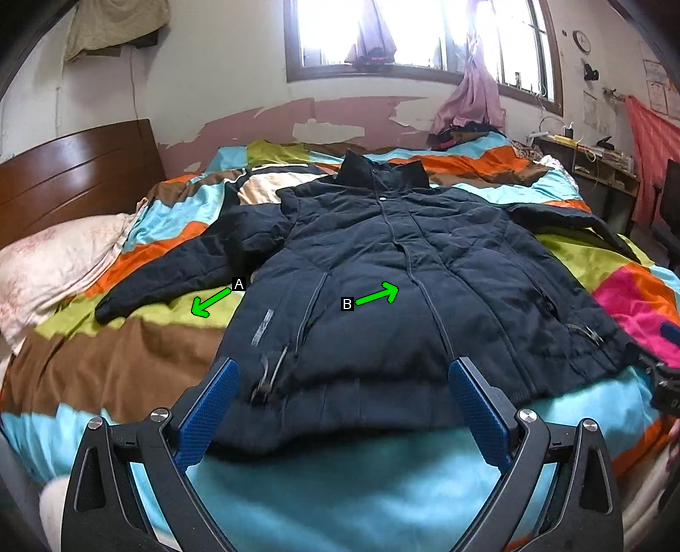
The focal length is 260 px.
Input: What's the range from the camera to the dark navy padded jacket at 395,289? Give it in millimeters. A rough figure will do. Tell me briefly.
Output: It's about 241 millimetres away.
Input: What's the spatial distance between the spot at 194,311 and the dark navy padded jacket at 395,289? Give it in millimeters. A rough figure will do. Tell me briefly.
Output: My estimate is 264 millimetres.
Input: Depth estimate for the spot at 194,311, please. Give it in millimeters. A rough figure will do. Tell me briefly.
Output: About 312 millimetres from the camera.
